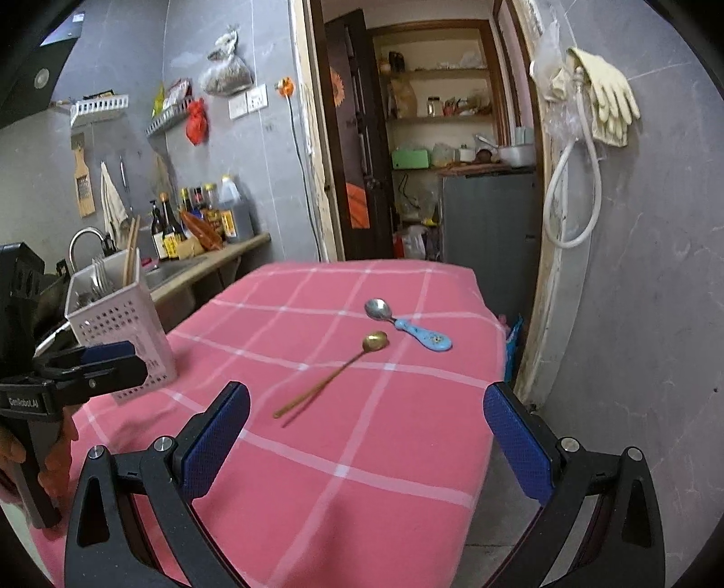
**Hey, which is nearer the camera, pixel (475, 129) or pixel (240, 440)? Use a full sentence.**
The nearer to the camera, of pixel (475, 129) and pixel (240, 440), is pixel (240, 440).

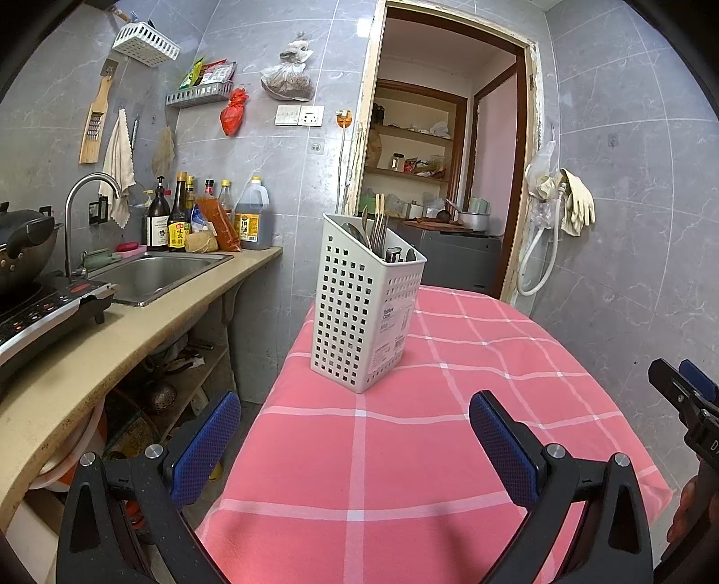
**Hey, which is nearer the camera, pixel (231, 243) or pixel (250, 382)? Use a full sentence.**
The nearer to the camera, of pixel (231, 243) and pixel (250, 382), is pixel (231, 243).

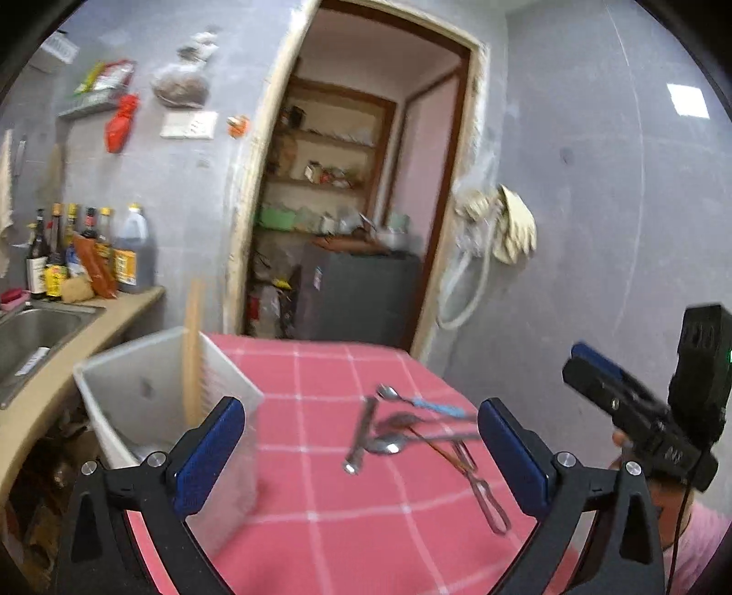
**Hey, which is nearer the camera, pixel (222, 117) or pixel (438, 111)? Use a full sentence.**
The nearer to the camera, of pixel (222, 117) and pixel (438, 111), is pixel (222, 117).

